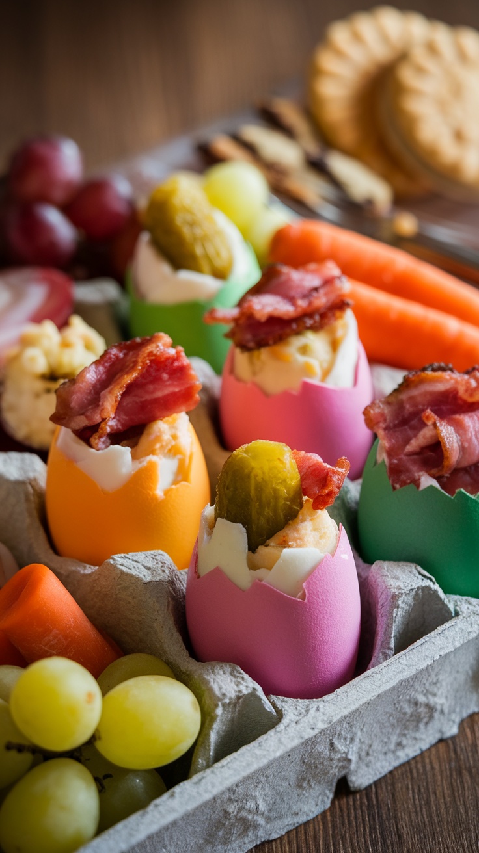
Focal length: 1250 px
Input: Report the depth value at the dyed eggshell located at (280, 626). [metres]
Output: 0.30m
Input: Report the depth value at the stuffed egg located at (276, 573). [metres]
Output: 0.30m
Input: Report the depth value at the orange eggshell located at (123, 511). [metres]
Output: 0.33m
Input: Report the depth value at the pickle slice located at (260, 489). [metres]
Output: 0.29m
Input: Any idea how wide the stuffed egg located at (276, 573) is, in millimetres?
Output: 41mm
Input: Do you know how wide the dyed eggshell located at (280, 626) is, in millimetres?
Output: 44mm
